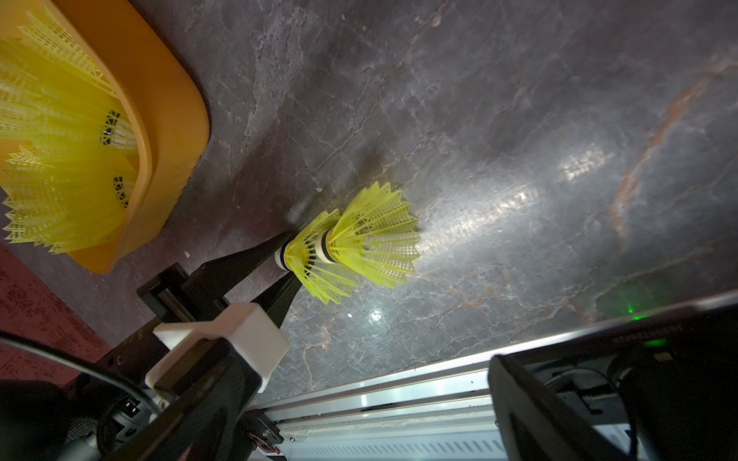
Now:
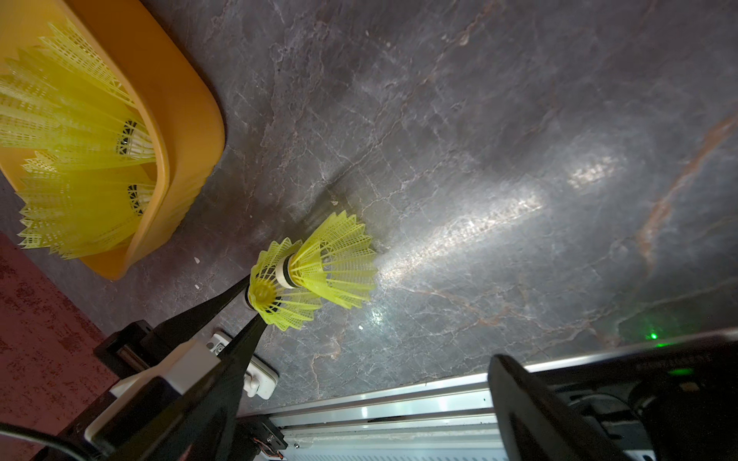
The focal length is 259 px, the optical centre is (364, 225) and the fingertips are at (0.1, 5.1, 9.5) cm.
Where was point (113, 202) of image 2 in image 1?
[98, 194]
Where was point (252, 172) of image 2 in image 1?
[238, 162]
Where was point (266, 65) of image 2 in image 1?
[247, 53]
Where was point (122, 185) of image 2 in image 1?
[107, 176]
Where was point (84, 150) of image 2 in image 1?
[67, 140]
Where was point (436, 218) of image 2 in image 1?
[418, 201]
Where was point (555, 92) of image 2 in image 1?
[525, 69]
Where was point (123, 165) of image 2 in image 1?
[107, 156]
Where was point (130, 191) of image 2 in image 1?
[115, 183]
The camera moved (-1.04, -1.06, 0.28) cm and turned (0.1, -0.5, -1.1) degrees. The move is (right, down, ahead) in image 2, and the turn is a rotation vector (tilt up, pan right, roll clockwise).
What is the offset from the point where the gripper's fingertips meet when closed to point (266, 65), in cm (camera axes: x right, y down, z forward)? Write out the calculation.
Same point in image 1: (247, 53)
Lens distortion: small
Corrected for the turn = (247, 53) rotated by (-0.1, 0.5, 1.1) degrees = (253, 52)
Disparity in x = 253 - 266 = -13 px
Pixels from centre = 253 - 364 = -111 px
Depth = (focal length * move right - pixels from centre * move ahead) / disparity = (259 * (-1.04) - (-111) * 0.28) / (-13) = (-269.36 - (-31.08)) / (-13) = -238.28 / (-13) = 18.3 cm
Right of the camera ≈ -6.9 cm
Down from the camera ≈ -10.6 cm
Offset = (right, down, depth) - fingertips = (-6.9, -10.6, 18.3) - (0.1, 5.1, 9.5) = (-7.0, -15.7, 8.8) cm
Would the fingertips close on that exact spot? no
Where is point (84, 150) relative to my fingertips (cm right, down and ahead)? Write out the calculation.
Same point in image 1: (67, 140)
Lens distortion: small
Corrected for the turn = (67, 140) rotated by (-0.1, 0.5, 1.1) degrees = (74, 136)
Disparity in y = 136 - 150 = -14 px
Pixels from centre = 136 - 225 = -89 px
Depth = (focal length * move down - pixels from centre * move ahead) / disparity = (259 * (-1.06) - (-89) * 0.28) / (-14) = (-274.54 - (-24.92)) / (-14) = -249.62 / (-14) = 17.8 cm
Right of the camera ≈ -19.3 cm
Down from the camera ≈ -4.9 cm
Offset = (right, down, depth) - fingertips = (-19.3, -4.9, 17.8) - (0.1, 5.1, 9.5) = (-19.4, -10.0, 8.3) cm
Would the fingertips close on that exact spot? no
